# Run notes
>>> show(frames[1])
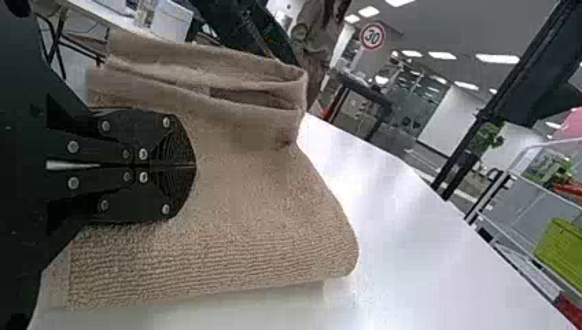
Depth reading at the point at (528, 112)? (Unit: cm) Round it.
173 cm
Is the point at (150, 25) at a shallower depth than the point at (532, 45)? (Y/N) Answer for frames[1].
Y
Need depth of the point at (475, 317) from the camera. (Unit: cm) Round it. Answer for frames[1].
29 cm
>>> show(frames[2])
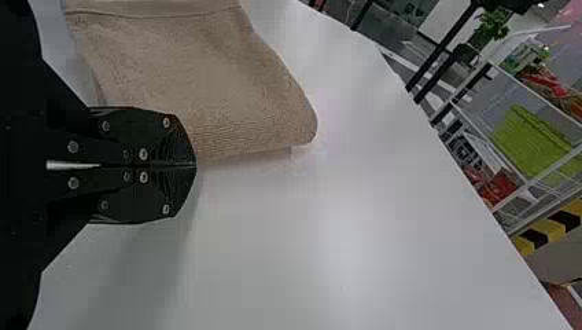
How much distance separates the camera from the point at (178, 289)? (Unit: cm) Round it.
17 cm
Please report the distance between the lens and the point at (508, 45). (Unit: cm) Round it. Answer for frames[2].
151 cm
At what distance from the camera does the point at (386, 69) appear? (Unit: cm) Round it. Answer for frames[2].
76 cm
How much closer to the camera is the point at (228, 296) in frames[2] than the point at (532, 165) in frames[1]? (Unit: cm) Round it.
134 cm
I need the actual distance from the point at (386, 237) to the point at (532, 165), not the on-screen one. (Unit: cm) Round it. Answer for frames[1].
160 cm
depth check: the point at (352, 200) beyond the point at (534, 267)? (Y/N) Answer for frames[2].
N
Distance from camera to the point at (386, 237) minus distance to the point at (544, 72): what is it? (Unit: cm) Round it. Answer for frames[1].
-130 cm
